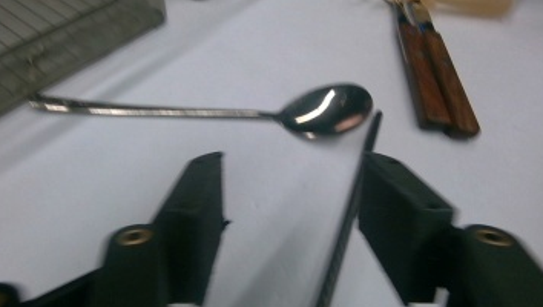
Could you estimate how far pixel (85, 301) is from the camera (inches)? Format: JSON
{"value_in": 2.4}
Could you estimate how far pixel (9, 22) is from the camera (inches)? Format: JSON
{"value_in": 8.4}
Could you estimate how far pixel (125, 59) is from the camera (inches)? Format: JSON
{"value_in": 8.2}
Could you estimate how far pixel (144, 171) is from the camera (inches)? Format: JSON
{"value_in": 6.4}
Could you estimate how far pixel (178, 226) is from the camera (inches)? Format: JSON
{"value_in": 2.8}
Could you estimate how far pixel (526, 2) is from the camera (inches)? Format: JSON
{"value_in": 12.4}
